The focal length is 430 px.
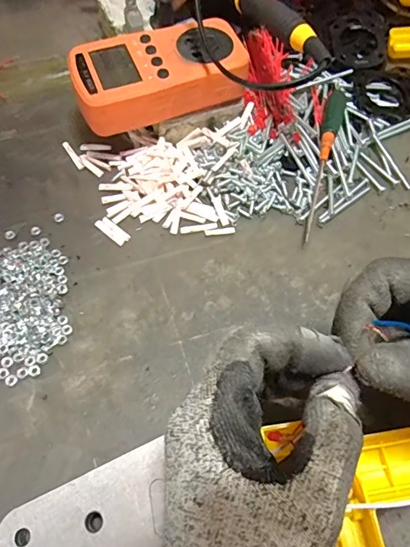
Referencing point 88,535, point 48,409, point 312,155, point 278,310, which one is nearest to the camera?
point 88,535

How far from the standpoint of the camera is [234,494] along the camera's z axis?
14.5 centimetres

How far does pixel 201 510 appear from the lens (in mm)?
145

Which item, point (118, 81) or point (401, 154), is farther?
point (401, 154)

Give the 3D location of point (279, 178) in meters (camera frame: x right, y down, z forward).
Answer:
(0.060, -0.077, 0.346)

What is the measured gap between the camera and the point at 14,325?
0.904 ft

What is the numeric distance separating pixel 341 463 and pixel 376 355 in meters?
0.051

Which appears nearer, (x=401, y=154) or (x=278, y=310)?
(x=278, y=310)

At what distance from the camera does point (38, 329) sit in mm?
278

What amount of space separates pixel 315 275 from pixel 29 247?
207mm

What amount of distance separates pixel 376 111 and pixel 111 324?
11.45 inches

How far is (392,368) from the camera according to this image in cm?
18.0

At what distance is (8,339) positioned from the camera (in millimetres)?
273

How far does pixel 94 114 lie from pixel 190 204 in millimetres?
94

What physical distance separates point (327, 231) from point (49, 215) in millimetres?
211

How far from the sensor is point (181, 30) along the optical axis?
32.6 cm

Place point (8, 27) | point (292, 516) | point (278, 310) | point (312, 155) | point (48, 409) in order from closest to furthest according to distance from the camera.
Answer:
point (292, 516)
point (48, 409)
point (278, 310)
point (312, 155)
point (8, 27)

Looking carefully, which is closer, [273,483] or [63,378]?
[273,483]

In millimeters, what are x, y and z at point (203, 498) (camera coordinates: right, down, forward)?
(0, 77, 146)

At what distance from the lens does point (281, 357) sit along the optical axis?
0.177 metres

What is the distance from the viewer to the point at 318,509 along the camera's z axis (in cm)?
14.3

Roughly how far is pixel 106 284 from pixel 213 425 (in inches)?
6.71

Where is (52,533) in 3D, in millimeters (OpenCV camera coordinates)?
(-77, 131, 216)
